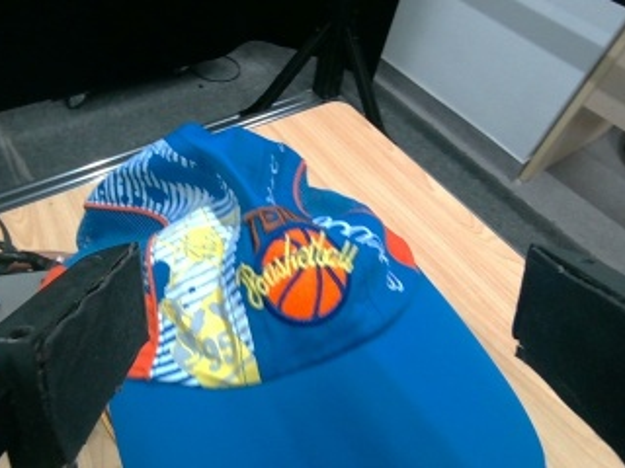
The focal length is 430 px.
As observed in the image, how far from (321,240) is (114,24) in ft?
4.92

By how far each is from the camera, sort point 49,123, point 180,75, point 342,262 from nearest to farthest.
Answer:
point 342,262, point 49,123, point 180,75

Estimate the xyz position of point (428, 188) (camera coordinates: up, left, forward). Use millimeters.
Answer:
(60, -152, 566)

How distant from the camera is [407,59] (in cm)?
168.6

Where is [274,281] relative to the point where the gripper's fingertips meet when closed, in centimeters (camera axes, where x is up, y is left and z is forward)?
(-0.9, 1.6, 2.8)

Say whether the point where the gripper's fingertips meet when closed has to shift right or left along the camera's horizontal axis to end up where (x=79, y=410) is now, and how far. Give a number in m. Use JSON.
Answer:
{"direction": "left", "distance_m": 0.041}

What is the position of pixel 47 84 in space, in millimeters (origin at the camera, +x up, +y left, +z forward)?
(488, 864, 1337)

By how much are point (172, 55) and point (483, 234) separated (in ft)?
4.58

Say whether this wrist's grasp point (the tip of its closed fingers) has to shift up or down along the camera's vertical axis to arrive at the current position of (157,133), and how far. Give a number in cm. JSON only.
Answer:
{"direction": "up", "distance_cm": 35.3}

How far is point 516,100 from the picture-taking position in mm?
1412

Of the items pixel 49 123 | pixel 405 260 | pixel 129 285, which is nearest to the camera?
pixel 129 285

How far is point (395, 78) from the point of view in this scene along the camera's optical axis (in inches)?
69.42

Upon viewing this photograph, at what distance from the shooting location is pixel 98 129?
1.41 m

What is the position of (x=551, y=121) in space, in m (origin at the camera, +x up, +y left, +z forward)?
(0.352, -0.748, 1.358)

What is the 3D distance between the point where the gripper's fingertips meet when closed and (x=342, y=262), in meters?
0.04

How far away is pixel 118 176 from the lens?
194mm

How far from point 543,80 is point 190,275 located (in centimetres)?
146.6

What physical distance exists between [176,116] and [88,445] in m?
1.36

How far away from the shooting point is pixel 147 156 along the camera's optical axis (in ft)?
0.59

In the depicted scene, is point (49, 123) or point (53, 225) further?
point (49, 123)

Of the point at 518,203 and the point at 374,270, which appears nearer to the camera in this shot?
the point at 374,270

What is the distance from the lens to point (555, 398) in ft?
1.34

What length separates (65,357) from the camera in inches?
2.44

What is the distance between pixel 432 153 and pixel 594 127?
1.990 feet

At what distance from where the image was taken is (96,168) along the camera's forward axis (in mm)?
1294

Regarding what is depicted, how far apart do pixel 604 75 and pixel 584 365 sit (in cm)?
145.2

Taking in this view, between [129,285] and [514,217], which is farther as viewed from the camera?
[514,217]
